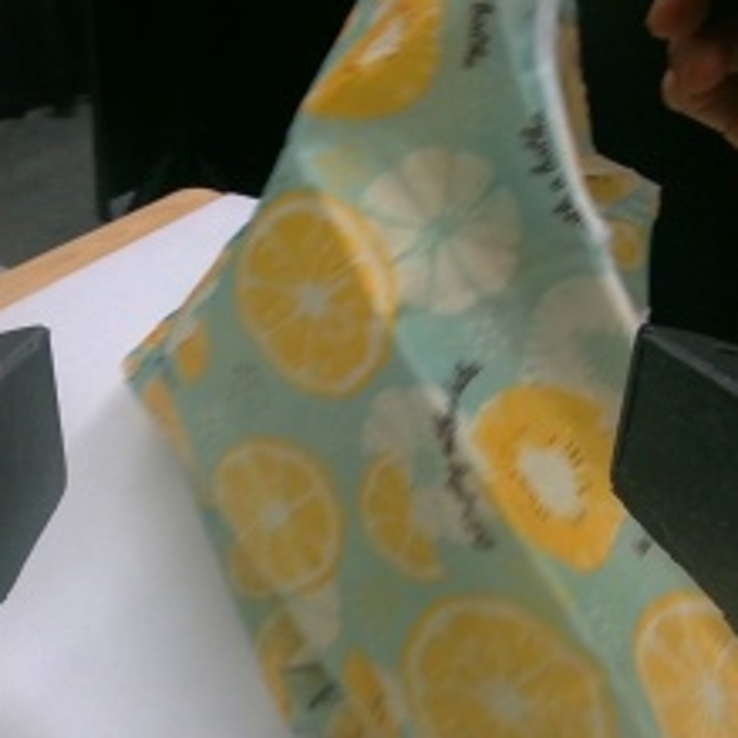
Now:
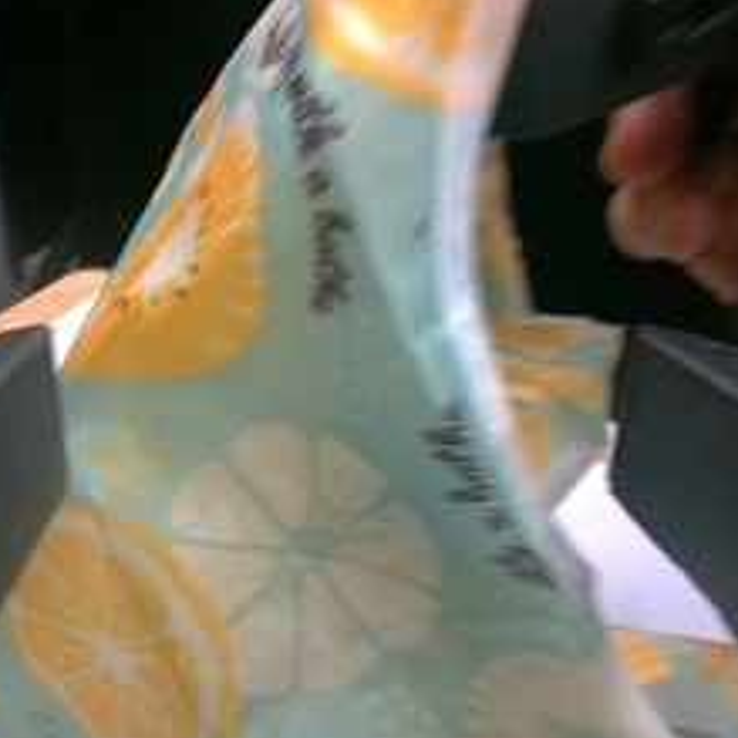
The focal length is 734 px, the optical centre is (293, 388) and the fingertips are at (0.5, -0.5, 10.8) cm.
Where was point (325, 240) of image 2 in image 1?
[476, 21]
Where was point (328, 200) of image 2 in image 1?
out of view
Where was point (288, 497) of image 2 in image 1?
[432, 194]
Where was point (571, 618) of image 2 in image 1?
[595, 252]
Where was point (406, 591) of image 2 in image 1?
[498, 253]
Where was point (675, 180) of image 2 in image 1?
[701, 38]
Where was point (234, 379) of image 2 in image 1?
[411, 116]
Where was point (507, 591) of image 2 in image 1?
[559, 233]
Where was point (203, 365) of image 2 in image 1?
[394, 107]
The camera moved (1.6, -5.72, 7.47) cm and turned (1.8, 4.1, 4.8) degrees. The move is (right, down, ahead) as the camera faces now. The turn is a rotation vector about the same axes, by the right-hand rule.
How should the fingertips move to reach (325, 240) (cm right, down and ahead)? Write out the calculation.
Same point in image 1: (476, 21)
Lens distortion: small
With the camera's turn undone = (476, 21) rotated by (-1.8, -4.1, -4.8) degrees = (390, 43)
Shift in y = 43 - 240 = -197 px
Pixels from centre = 43 - 388 = -345 px
Depth = (focal length * move down - pixels from centre * move ahead) / shift = (734 * (-5.72) - (-345) * 7.47) / (-197) = (-4198.48 - (-2577.15)) / (-197) = -1621.33 / (-197) = 8.2 cm
Right of the camera = (x - centre x) * depth / focal length = (325 - 293) * 8.2 / 734 = 0.4 cm
Down from the camera = (y - centre y) * depth / focal length = (240 - 388) * 8.2 / 734 = -1.7 cm
From the fingertips = (right, down, depth) - fingertips = (0.4, -1.7, 8.2) - (0.5, -0.5, 10.8) = (-0.1, -1.2, -2.6) cm
Between the fingers? no
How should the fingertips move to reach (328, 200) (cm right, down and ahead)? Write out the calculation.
Same point in image 1: out of view, so can't triangulate
Estimated depth ≈ 9.0 cm
Right of the camera = (x - centre x) * depth / focal length = (328 - 293) * 9.0 / 734 = 0.4 cm
Down from the camera = (y - centre y) * depth / focal length = (200 - 388) * 9.0 / 734 = -2.3 cm
From the fingertips = (right, down, depth) - fingertips = (0.4, -2.3, 9.0) - (0.5, -0.5, 10.8) = (-0.1, -1.8, -1.8) cm
Between the fingers? no
